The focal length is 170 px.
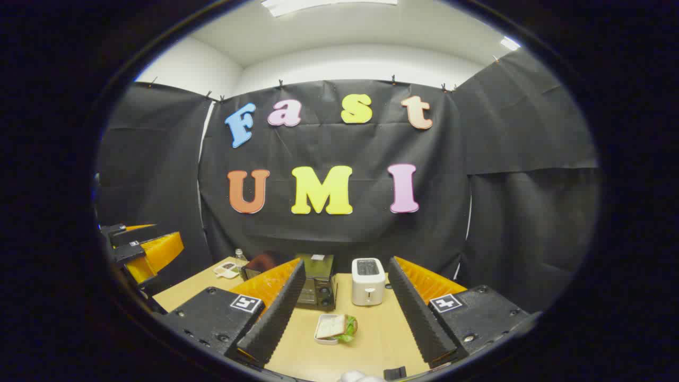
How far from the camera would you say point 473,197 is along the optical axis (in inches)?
31.27

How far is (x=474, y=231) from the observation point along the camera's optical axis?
75.4cm

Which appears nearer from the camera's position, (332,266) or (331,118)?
(332,266)

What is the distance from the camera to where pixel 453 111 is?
35.32 inches

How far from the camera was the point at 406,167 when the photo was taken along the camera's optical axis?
92.4 cm

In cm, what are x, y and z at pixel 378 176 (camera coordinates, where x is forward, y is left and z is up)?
(95.4, -20.6, 12.2)

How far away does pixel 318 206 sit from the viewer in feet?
3.213

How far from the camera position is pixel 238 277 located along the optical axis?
694mm

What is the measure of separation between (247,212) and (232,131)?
0.683 meters

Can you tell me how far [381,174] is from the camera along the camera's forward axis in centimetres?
95.3

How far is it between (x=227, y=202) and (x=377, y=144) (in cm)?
107.4

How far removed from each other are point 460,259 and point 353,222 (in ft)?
2.543

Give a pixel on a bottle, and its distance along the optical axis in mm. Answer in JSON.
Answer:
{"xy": [238, 254], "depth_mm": 595}

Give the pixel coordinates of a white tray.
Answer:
(327, 341)

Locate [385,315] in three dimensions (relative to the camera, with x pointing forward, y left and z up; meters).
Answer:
(0.464, -0.160, -0.512)

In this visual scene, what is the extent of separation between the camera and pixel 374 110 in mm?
962

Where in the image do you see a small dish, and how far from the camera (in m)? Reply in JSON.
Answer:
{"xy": [227, 271], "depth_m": 0.713}

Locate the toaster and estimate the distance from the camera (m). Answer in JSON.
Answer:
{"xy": [367, 280], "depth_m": 0.532}

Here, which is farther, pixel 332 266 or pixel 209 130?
pixel 209 130

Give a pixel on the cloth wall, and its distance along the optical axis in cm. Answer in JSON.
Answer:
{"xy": [328, 233], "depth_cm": 95.5}

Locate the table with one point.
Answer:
(372, 340)

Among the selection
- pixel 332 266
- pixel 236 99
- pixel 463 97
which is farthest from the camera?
pixel 236 99

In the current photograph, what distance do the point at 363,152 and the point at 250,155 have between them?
742 mm
